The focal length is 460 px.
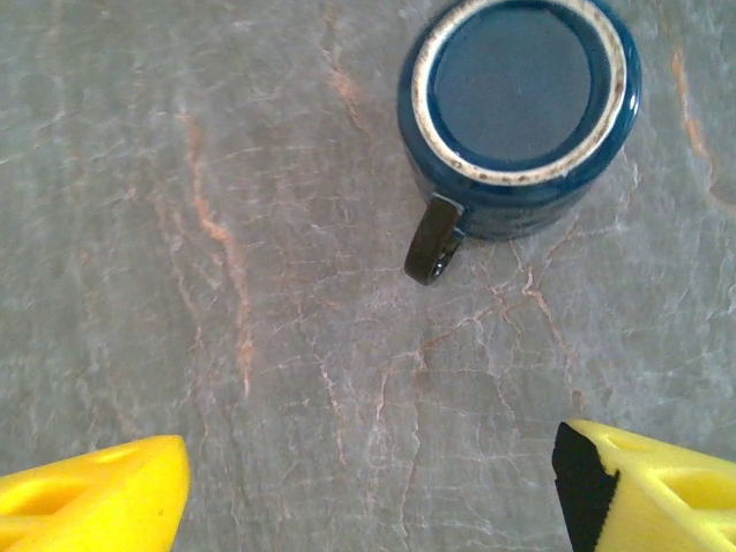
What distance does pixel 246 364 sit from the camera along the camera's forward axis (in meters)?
0.265

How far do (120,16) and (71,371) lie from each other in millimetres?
235

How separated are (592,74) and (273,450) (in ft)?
0.781

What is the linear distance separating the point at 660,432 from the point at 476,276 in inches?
4.48

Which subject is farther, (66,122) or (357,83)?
(66,122)

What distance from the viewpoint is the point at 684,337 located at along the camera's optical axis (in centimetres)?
21.6

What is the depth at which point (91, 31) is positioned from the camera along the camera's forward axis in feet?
0.982

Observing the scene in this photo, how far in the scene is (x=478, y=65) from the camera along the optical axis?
16.1cm

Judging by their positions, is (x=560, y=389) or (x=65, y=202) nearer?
(x=560, y=389)

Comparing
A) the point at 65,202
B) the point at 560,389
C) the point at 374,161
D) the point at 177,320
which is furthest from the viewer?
the point at 65,202

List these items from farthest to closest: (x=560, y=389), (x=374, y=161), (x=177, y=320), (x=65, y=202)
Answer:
1. (x=65, y=202)
2. (x=177, y=320)
3. (x=374, y=161)
4. (x=560, y=389)

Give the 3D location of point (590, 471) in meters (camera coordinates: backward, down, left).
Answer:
(-0.080, 0.035, -0.039)

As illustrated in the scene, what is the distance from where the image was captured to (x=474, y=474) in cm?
23.5

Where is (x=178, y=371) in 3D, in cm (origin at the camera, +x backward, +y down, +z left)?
(-27.5, 5.8, 11.6)

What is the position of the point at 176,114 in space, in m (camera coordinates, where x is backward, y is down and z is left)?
(-0.283, -0.101, 0.120)

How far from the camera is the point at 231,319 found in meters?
0.269

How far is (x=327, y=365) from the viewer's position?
0.255 m

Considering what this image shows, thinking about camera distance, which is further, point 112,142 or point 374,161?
point 112,142

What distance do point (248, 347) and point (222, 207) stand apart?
0.280 feet

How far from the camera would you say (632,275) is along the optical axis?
22.2 centimetres

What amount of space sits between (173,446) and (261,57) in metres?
0.250

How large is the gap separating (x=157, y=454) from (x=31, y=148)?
0.323m

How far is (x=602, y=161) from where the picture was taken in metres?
0.152
